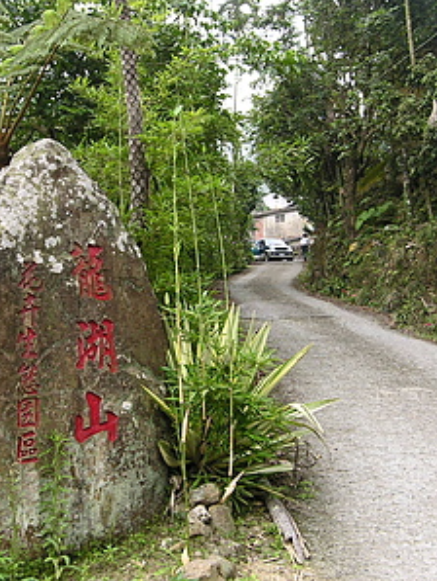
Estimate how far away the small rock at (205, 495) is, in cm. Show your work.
Opposite edges: (189, 495), (222, 495)
Actual size ≈ 20.1 cm
Apparent size = 222 − 189 = 33 px
Focal length ≈ 680 px
Depth = focal length × actual size ÷ apparent size = 680 × 20.1 ÷ 33 = 414.2 cm
